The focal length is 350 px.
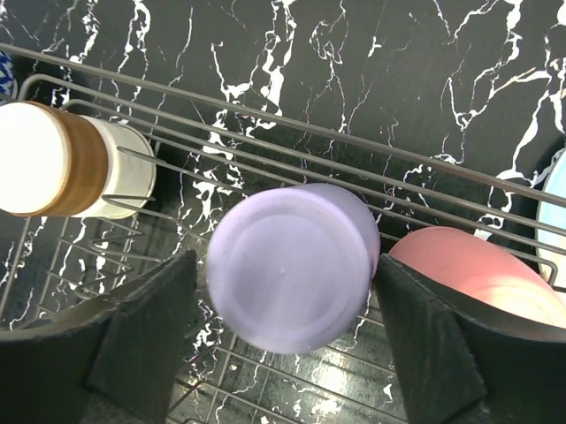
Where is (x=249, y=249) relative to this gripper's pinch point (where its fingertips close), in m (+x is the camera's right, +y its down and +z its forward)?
(-0.012, -0.007, -0.022)

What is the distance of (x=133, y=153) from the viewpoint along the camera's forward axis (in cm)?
23.9

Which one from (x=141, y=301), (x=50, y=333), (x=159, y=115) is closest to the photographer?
(x=50, y=333)

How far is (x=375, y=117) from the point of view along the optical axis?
26.8 cm

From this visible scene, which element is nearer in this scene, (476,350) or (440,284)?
(476,350)

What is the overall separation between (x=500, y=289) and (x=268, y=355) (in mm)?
198

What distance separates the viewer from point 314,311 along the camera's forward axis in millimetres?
123

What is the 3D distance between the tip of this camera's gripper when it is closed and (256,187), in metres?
0.144

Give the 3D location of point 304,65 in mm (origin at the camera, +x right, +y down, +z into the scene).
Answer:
(15, -121, 279)

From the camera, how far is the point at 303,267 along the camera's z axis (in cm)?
12.4

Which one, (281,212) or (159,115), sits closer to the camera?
(281,212)

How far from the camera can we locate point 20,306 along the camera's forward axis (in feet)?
1.059

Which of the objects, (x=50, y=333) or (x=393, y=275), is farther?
(x=393, y=275)

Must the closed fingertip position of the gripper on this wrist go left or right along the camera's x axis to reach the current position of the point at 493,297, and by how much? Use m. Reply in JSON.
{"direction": "right", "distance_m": 0.080}

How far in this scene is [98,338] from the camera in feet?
0.233

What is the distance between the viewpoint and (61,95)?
0.319 m

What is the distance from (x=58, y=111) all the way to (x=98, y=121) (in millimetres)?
31

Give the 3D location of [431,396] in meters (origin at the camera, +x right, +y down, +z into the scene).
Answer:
(0.036, 0.045, 0.086)

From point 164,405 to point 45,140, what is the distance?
166mm

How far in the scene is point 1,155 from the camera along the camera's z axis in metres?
0.200

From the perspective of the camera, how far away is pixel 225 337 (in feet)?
0.942

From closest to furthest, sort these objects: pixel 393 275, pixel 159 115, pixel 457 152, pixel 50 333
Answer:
pixel 50 333 < pixel 393 275 < pixel 457 152 < pixel 159 115

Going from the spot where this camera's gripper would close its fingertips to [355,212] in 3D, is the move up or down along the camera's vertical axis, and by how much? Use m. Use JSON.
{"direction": "up", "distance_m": 0.021}

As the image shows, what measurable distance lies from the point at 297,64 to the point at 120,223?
20.4 cm

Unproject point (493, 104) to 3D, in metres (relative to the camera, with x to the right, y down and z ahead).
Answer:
(0.153, -0.082, 0.254)

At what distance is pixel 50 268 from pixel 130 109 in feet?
0.539

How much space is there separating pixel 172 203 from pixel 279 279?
0.654 feet
